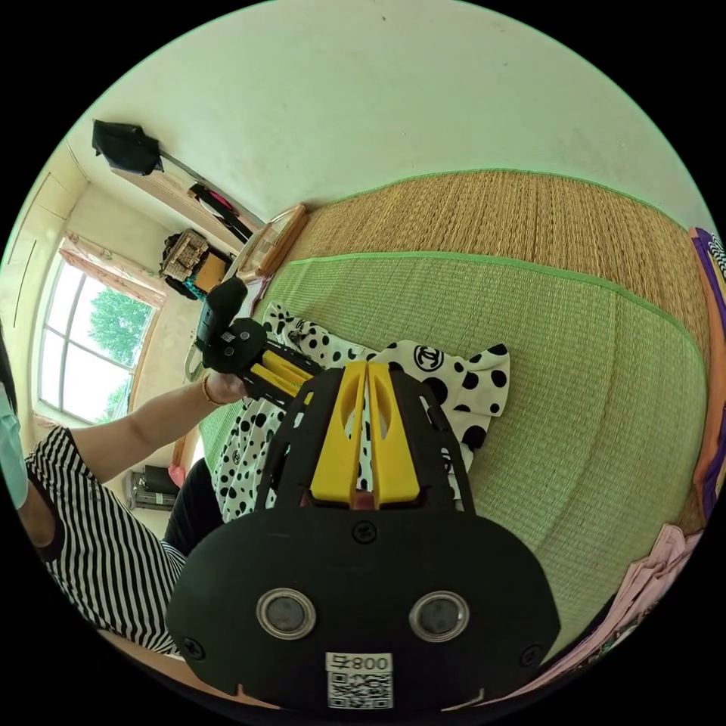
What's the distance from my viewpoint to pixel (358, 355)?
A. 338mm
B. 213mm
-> A.
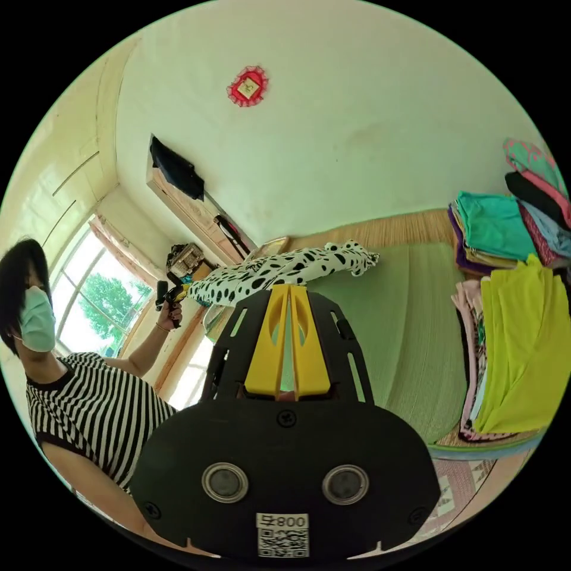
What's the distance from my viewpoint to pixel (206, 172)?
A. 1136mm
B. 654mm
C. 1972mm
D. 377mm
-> A.
